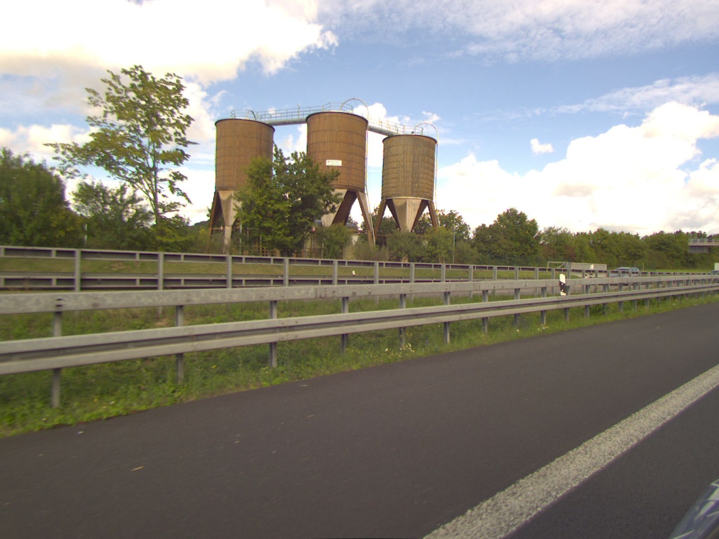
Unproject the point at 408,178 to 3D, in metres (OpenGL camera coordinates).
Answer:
(5.56, 9.84, -49.80)

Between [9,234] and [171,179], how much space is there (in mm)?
7801

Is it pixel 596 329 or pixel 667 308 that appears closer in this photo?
pixel 596 329

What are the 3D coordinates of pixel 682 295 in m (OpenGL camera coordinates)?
(14.25, -1.10, -19.40)

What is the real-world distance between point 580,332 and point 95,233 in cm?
2152

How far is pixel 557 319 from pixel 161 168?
22.6 metres

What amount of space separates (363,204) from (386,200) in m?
7.49

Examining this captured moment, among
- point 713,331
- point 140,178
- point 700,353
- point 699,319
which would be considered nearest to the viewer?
point 700,353

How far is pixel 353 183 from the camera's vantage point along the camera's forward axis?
4391cm

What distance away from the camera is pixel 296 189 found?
27.0 m

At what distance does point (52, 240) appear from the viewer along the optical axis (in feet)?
69.3

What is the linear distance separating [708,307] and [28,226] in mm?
28338

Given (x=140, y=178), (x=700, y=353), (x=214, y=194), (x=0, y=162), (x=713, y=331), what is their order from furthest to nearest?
(x=214, y=194) → (x=140, y=178) → (x=0, y=162) → (x=713, y=331) → (x=700, y=353)

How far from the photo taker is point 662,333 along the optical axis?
9980 millimetres

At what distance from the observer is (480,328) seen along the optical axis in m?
10.2

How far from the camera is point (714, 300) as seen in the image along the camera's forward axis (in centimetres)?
1992

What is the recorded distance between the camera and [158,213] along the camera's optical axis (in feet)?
81.9

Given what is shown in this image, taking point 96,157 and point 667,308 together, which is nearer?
point 667,308

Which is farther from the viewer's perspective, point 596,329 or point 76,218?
point 76,218

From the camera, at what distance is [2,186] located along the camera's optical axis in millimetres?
19785

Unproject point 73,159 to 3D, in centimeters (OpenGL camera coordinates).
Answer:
(-1478, 547, -2332)

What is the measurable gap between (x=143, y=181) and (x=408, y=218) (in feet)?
100

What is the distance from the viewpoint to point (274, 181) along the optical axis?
27.4 metres
